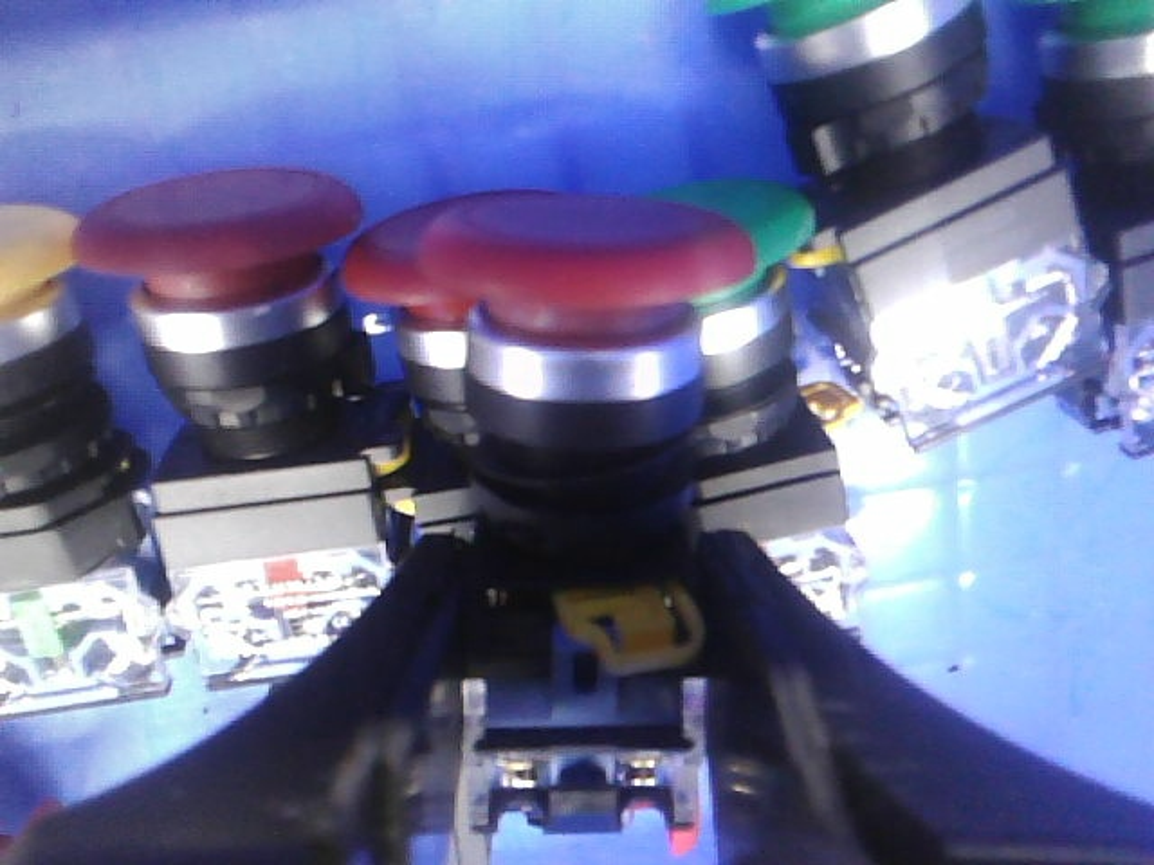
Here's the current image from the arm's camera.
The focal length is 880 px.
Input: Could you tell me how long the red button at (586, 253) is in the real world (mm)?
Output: Approximately 37 millimeters.
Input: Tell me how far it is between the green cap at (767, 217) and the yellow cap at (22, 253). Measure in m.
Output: Approximately 0.101 meters.
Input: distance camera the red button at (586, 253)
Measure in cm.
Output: Approximately 9.0 centimeters.
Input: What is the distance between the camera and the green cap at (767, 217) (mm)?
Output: Approximately 125 millimeters.
